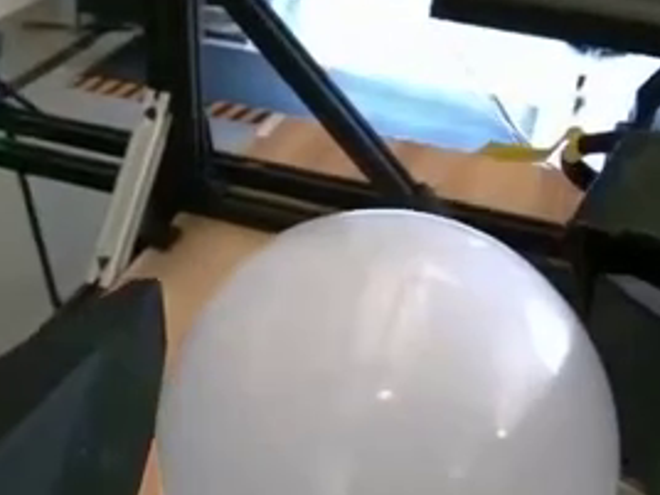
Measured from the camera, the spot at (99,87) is 275.3 centimetres away.
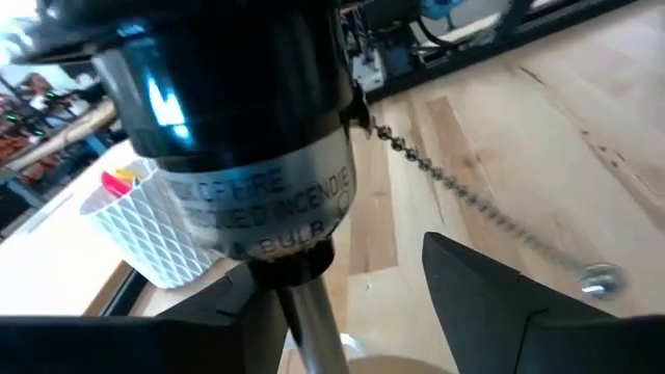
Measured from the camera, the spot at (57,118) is 323.2 centimetres away.
